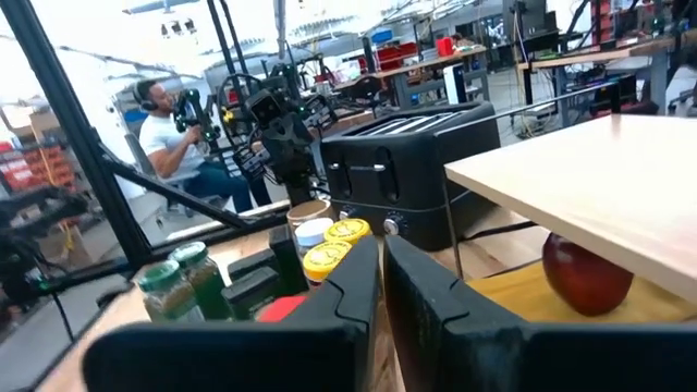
How far does the hand need to go straight ahead to be even with the jar @ 163,283? Answer: Approximately 22.9 centimeters.
does the gripper need to shift left to line up with the jar @ 163,283 Answer: Yes.
For the tool to point directly at the jar @ 163,283, does it move up or down in the camera picture? Answer: Down.
